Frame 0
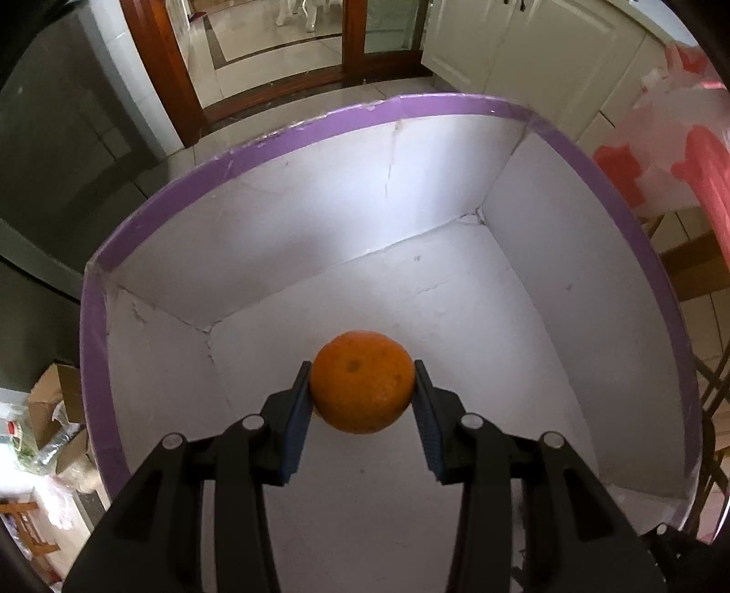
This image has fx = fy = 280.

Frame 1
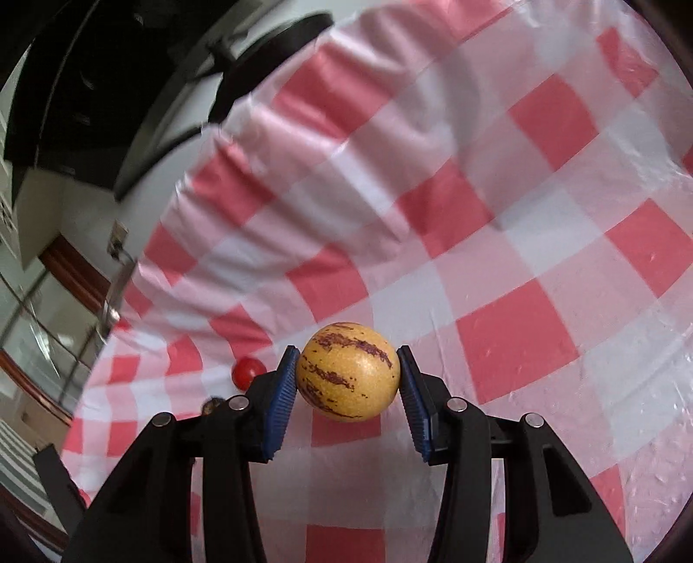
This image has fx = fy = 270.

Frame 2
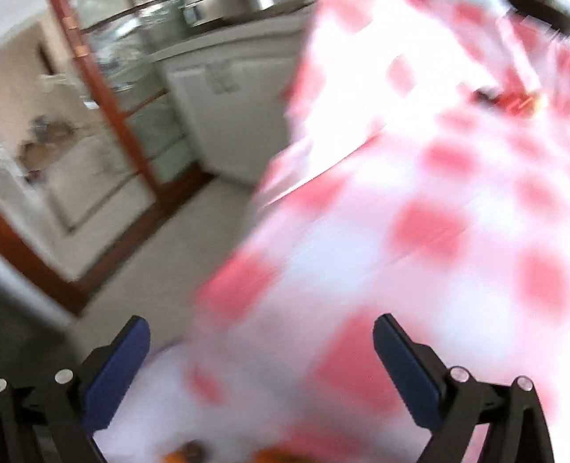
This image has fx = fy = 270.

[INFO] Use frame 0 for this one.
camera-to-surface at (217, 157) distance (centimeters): 8.6
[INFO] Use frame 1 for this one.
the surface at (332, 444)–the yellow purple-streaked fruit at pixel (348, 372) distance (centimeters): 7.4
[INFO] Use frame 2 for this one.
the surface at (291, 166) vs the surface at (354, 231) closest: surface at (354, 231)
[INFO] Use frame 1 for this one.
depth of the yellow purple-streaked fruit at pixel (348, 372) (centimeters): 9.1
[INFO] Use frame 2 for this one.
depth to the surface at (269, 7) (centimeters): 69.3
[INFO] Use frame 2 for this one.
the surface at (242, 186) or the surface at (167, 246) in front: surface at (167, 246)
